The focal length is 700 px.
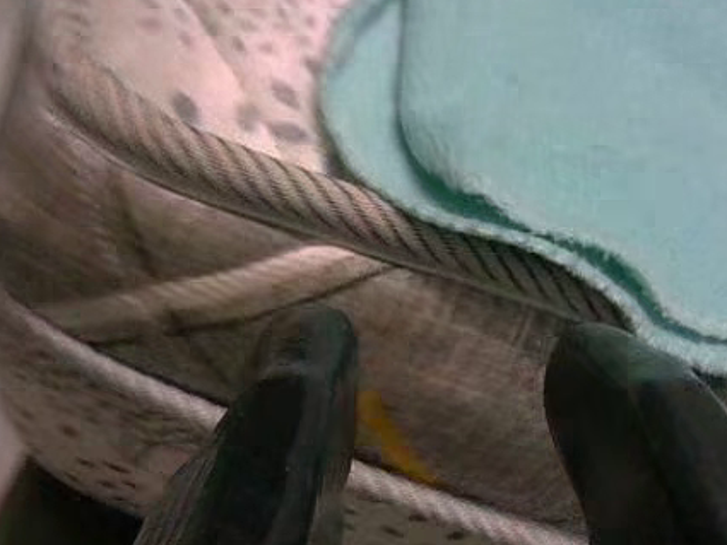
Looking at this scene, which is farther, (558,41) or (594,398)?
(558,41)

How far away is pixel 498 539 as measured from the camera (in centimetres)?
19.3

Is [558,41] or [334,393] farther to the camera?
[558,41]

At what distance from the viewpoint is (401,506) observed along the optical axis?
0.192m

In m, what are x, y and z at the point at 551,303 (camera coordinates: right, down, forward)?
(0.042, 0.007, 0.151)

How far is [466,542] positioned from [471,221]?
0.108 m

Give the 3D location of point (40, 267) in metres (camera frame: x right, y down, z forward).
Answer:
(-0.078, -0.001, 0.174)

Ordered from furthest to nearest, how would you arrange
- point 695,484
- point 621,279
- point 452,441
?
point 452,441 → point 621,279 → point 695,484

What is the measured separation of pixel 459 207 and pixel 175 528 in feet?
0.338

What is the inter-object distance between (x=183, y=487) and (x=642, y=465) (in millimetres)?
46

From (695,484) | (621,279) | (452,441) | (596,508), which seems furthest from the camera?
(452,441)

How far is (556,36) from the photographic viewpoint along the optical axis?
0.198 m

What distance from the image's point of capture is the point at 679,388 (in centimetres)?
7.4

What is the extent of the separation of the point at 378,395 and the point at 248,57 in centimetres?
8.7

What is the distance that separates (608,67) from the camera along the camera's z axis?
198mm

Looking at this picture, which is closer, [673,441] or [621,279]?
[673,441]

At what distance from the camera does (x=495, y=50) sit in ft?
0.608

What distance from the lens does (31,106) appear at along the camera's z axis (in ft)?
0.531

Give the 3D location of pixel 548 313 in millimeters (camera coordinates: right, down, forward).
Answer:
(42, 9, 152)

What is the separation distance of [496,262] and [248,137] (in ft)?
0.200

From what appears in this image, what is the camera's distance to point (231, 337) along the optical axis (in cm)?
16.7

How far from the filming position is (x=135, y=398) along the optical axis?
189mm

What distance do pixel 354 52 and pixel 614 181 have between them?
0.072 meters
